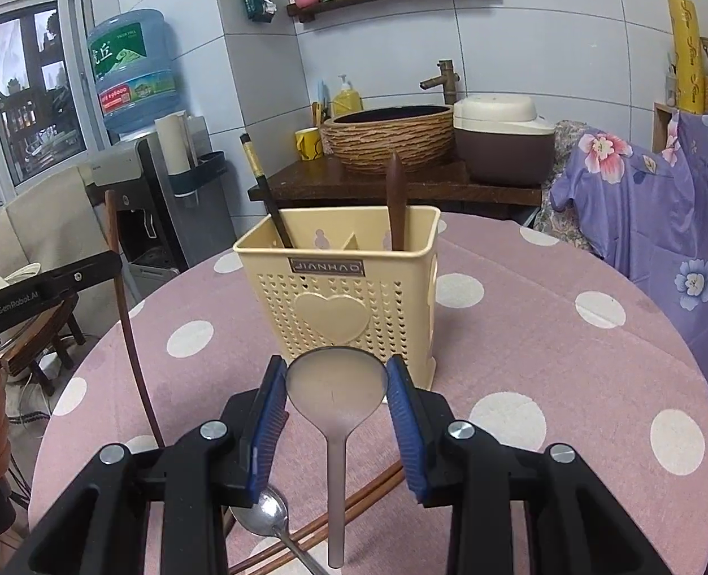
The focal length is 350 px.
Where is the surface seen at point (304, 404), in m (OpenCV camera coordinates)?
(-0.017, 0.042, 0.118)

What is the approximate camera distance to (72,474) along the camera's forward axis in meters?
0.234

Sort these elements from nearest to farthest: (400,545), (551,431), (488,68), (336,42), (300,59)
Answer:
(400,545)
(551,431)
(488,68)
(336,42)
(300,59)

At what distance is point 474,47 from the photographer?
873 millimetres

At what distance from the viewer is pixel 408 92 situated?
3.443 ft

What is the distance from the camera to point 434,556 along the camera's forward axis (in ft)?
0.576

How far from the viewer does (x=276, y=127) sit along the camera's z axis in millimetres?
1040

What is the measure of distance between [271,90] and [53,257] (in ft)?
2.962

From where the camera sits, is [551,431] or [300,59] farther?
[300,59]

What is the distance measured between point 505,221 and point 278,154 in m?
0.802

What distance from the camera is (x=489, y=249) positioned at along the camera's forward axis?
1.567 feet

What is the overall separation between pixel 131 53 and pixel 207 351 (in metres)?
0.897

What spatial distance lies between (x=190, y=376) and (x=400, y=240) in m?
0.274

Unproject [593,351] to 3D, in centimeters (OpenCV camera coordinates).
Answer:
(24.6, 6.6, 29.0)

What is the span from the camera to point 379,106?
3.658 feet

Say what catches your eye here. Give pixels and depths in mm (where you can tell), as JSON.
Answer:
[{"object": "dark brown wooden utensil", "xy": [396, 200], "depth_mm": 243}, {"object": "metal spoon", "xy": [300, 550], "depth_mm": 188}, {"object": "translucent plastic spoon", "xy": [337, 392], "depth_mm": 119}, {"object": "gold band", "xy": [253, 159]}]

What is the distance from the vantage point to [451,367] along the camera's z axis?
31.7 cm

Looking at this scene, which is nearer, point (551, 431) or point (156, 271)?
point (551, 431)
